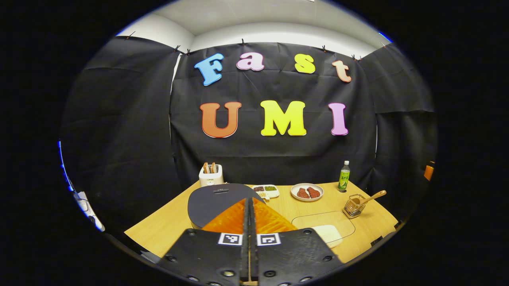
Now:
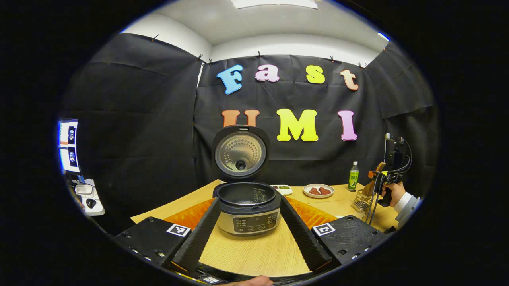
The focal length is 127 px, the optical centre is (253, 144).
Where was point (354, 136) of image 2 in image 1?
[345, 131]
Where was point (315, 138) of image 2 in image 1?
[303, 132]
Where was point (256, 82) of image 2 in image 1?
[238, 71]
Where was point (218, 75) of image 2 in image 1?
[196, 65]
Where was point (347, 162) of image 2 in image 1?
[337, 157]
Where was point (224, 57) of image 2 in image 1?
[204, 46]
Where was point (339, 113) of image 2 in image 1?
[329, 105]
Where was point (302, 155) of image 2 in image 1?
[289, 151]
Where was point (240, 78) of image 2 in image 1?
[220, 68]
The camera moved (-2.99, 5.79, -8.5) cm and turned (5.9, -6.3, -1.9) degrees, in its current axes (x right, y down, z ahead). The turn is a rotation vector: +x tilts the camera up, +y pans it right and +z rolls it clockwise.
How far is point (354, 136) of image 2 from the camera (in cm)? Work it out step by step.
Match in image 1: (345, 131)
Lens distortion: too large to triangulate
Depth by eye ~ 78.2 cm
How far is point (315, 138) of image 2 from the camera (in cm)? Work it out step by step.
Match in image 1: (303, 132)
Lens distortion: too large to triangulate
Depth by eye ~ 87.8 cm
